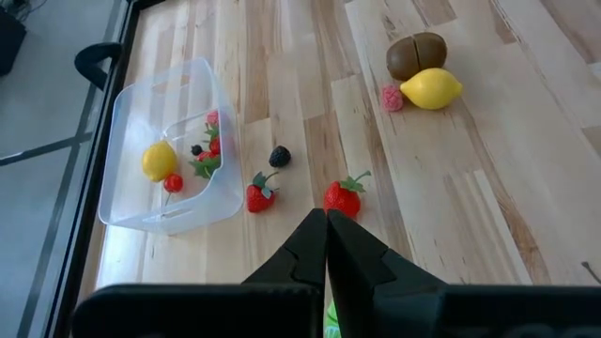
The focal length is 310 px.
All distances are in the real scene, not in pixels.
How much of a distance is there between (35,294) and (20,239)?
0.397 m

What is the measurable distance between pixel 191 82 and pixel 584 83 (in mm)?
490

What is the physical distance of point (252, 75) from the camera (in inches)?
17.38

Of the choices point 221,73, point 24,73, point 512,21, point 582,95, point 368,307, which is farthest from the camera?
point 24,73

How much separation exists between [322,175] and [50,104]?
2.661 m

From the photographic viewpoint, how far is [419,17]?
0.395m

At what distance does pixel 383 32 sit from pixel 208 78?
26.0 centimetres

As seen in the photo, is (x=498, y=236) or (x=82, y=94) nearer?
(x=498, y=236)

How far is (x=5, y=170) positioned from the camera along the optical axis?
6.600 ft

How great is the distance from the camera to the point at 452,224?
280 millimetres

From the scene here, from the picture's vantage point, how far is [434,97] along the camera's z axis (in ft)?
1.029

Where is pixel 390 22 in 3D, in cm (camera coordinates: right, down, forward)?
(11.7, -20.2, 40.7)

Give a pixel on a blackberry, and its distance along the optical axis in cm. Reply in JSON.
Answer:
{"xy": [280, 156], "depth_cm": 34.9}

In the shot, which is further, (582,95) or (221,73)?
(221,73)

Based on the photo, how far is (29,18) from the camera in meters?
2.895

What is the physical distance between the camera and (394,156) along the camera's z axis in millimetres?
324

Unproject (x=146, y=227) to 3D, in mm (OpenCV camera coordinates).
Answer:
(-178, 63, 343)

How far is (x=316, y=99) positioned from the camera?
0.388m
